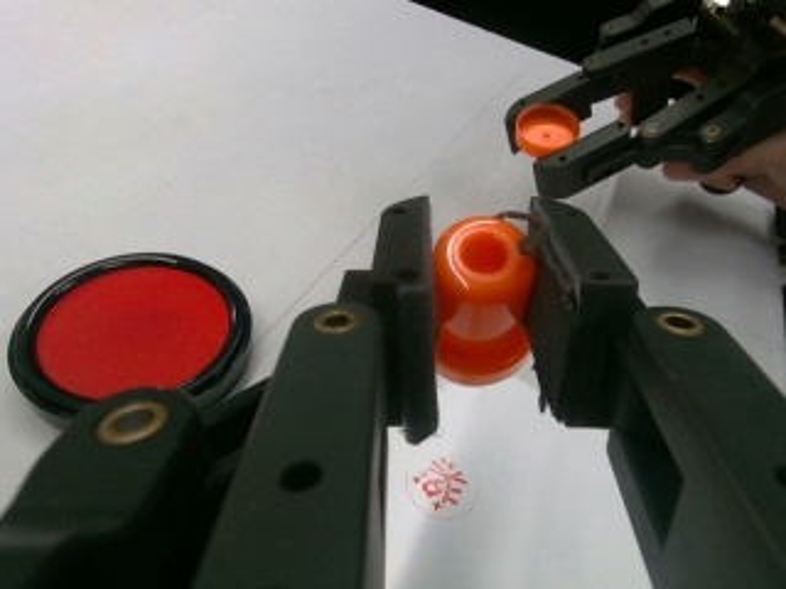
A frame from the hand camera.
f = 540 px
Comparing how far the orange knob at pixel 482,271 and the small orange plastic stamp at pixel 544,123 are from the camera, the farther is the small orange plastic stamp.
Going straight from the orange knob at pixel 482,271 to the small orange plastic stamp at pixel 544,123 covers 15.3 centimeters.
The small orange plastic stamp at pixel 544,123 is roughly 2.6 centimeters across.
